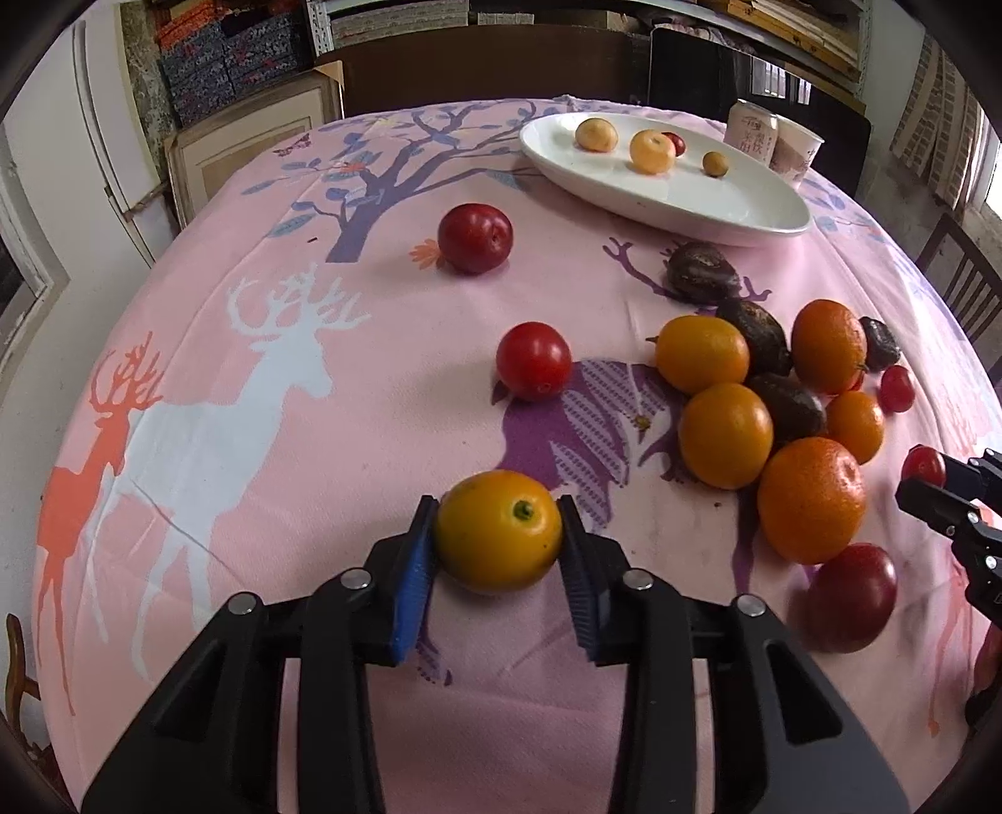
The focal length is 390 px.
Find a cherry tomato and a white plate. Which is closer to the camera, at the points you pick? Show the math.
Cherry tomato: at (533, 360), depth ≈ 13.5 cm
White plate: at (746, 207), depth ≈ 24.9 cm
Compare the depths: 13.5 < 24.9
Closer: cherry tomato
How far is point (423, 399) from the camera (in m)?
0.155
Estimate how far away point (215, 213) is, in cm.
27.9
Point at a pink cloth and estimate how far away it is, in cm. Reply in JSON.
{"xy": [325, 365], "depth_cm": 16.4}
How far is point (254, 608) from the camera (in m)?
0.063
